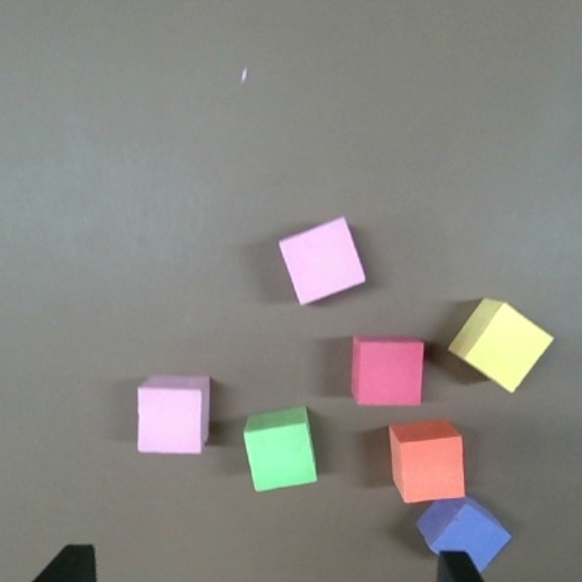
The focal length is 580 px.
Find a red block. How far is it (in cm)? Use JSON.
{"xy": [427, 448], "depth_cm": 55.6}
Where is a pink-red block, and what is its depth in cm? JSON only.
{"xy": [386, 362], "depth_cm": 54.0}
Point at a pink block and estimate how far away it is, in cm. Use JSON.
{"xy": [320, 256], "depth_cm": 52.2}
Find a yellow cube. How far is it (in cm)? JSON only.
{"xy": [500, 340], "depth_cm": 54.0}
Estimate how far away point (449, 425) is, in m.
0.588
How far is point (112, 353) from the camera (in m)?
0.590
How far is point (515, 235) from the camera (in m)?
0.584
